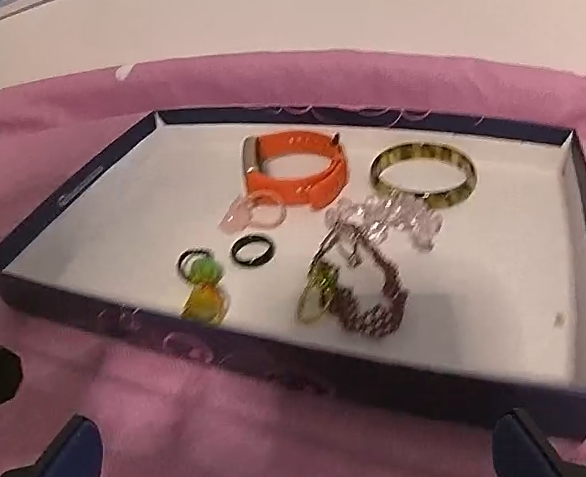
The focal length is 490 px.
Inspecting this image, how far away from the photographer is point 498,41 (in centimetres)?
31.2

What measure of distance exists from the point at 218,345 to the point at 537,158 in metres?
0.215

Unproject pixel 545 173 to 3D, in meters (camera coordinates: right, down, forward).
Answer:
(0.152, -0.042, 0.261)

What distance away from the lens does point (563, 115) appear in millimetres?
296

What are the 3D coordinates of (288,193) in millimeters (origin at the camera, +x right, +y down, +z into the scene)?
(-3, -25, 261)

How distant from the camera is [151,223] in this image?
0.279 m

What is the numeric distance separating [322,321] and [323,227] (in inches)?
2.53

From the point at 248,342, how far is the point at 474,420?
8.3cm

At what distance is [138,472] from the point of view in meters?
0.156

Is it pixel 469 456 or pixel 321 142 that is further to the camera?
pixel 321 142

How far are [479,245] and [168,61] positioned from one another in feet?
1.125

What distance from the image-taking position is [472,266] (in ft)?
0.696

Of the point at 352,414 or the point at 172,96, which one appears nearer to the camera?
the point at 352,414

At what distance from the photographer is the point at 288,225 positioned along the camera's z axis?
256mm

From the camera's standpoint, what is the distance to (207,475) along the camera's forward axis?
15.2 centimetres

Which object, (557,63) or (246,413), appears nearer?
(246,413)

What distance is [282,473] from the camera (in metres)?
0.149

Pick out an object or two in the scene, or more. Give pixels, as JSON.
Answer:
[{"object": "dark purple beaded bracelet", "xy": [371, 304]}, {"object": "yellow-and-black bangle", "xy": [424, 174]}, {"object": "clear bead bracelet", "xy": [391, 221]}, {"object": "orange watch band", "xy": [300, 178]}, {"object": "black ring", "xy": [253, 250]}]
